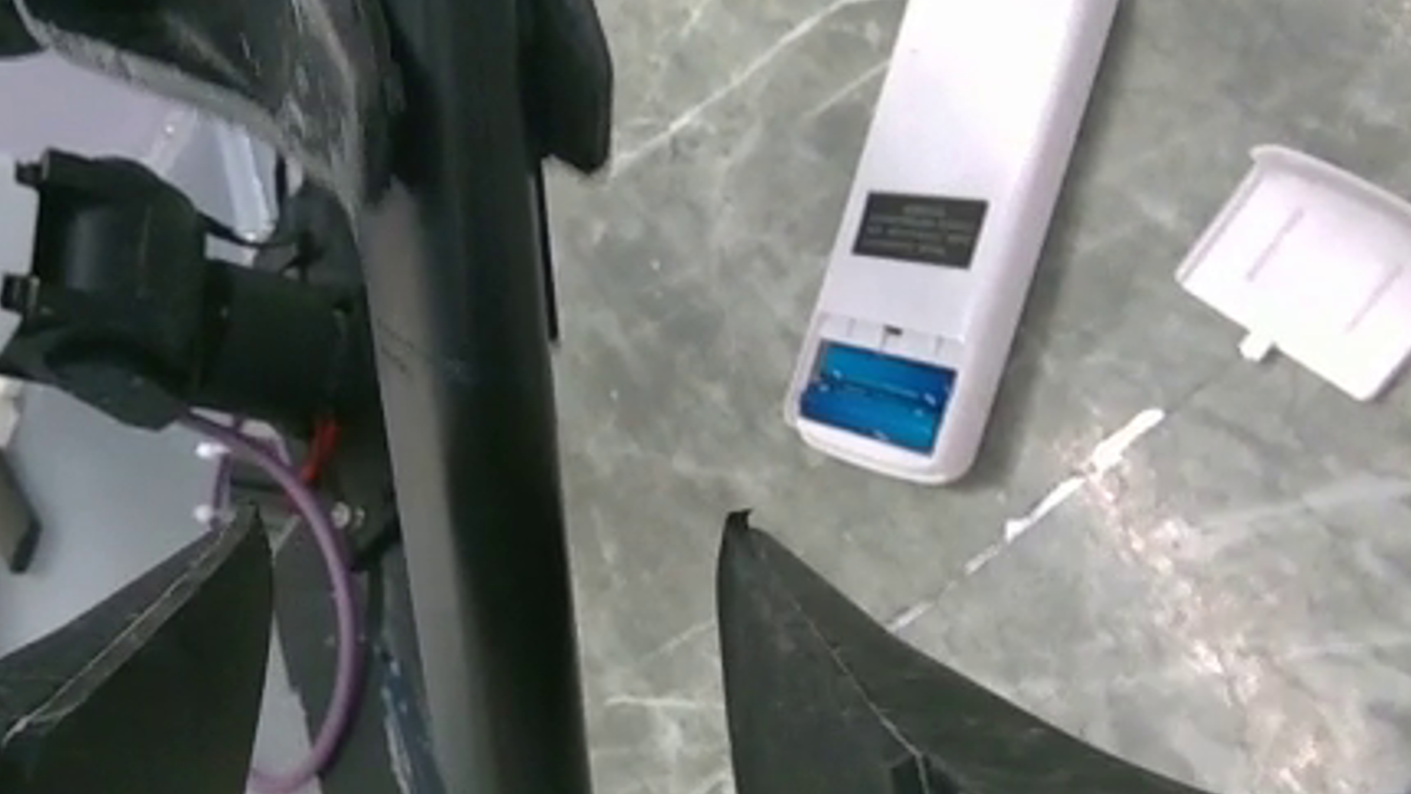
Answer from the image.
[request] Which is more compact in actual size, the white remote or the blue battery?
[reply] The blue battery
[request] Please state how far the blue battery seen at (881, 398) has to travel left/right, up/down and forward/back, in directions relative to the camera, to get to the white remote seen at (1005, 31). Answer in cm.
[reply] 2.8 cm to the right / 8.9 cm up / 1.1 cm back
